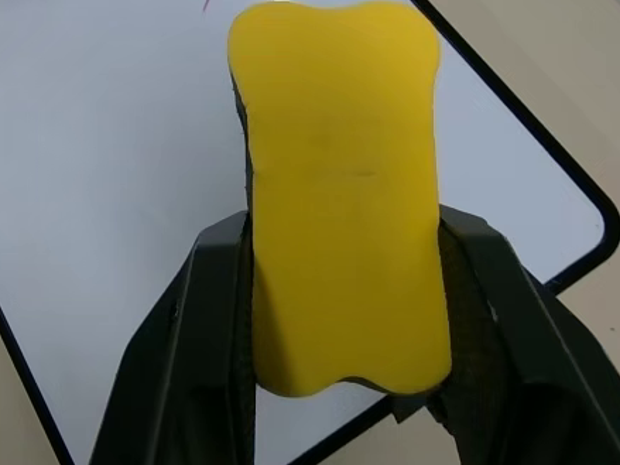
[request] What's the grasp width for the small bright yellow block eraser?
a: 1.8 cm
b: 1.1 cm
c: 2.9 cm
d: 4.8 cm
[reply] c
[request] how long the small bright yellow block eraser in real life
a: 12.5 cm
b: 52.2 cm
c: 6.1 cm
d: 25.5 cm
[reply] c
[request] The small bright yellow block eraser — depth?
a: 18.6 cm
b: 4.5 cm
c: 9.2 cm
[reply] c
